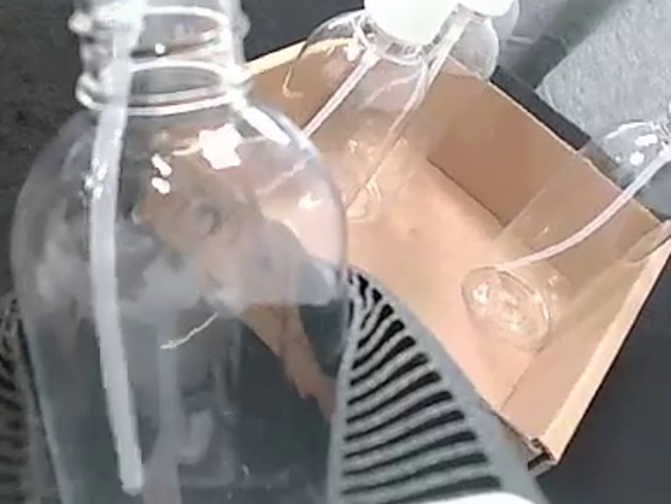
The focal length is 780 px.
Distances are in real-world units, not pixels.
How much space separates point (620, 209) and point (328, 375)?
20.3 centimetres

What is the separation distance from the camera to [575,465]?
299 mm

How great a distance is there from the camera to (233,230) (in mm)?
100

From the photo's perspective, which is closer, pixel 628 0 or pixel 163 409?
pixel 163 409

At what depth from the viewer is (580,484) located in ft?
0.965

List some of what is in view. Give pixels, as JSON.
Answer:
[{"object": "clear uncapped bottle", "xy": [190, 351]}]

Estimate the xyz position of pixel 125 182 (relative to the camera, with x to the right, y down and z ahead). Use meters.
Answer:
(-0.026, -0.009, 0.095)

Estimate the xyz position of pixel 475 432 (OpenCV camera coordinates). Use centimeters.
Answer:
(1.6, 2.1, 9.5)

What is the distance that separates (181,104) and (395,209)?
0.250 metres

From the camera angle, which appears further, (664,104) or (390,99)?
(664,104)

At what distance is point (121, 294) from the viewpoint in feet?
0.321

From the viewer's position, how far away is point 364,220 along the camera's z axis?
0.327 m

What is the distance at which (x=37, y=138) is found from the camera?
0.914 feet

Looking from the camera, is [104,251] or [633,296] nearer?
[104,251]

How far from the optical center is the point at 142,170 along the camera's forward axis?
95 millimetres

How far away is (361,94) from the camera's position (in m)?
0.241

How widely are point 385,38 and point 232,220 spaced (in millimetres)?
141

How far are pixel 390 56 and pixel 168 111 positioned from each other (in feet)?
0.480
